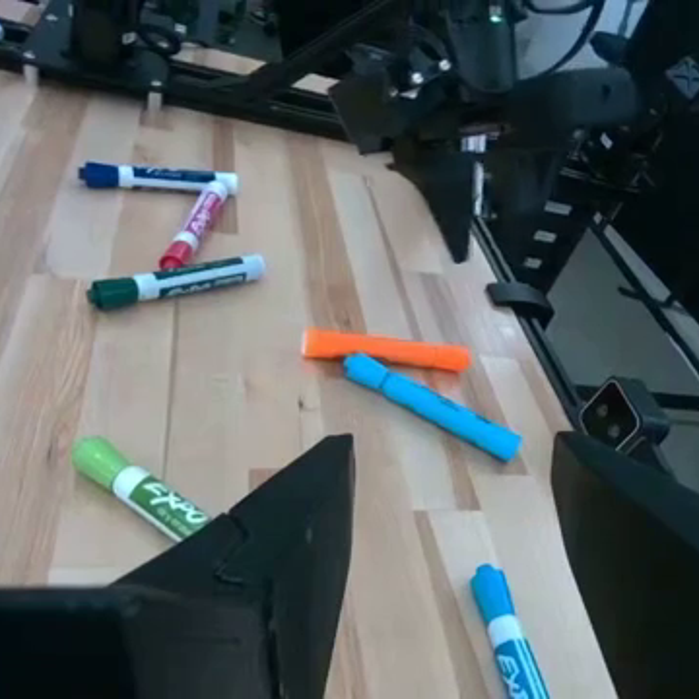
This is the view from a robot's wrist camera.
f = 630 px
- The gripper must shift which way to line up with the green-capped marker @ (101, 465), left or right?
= left
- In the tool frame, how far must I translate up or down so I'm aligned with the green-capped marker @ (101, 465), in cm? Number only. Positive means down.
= 9.5
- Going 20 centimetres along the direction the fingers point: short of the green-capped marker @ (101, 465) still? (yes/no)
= no
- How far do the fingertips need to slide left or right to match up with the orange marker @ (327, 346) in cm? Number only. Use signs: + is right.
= -6.0
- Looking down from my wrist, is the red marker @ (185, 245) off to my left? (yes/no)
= yes
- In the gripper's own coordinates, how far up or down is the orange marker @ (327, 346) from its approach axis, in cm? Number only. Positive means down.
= 8.0
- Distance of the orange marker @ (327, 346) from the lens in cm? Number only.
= 41.4
